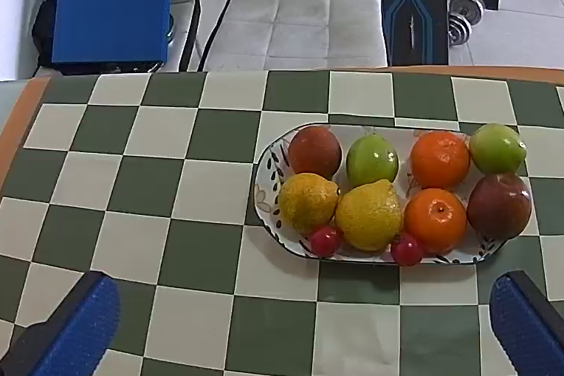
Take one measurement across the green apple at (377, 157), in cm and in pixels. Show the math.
Actual size ≈ 5.1 cm
Endpoints: (346, 163), (396, 155)
Size in the image = √((396 − 346)² + (163 − 155)²) = 51 px
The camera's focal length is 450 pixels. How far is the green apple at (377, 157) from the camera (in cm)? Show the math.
Depth = focal length × actual size / size in the image = 450 × 5.1 / 51 = 45.0 cm
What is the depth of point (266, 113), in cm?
54.7
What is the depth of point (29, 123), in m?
0.548
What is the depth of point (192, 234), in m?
0.456
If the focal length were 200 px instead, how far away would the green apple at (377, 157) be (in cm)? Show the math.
Depth = focal length × actual size / size in the image = 200 × 5.1 / 51 = 20.0 cm
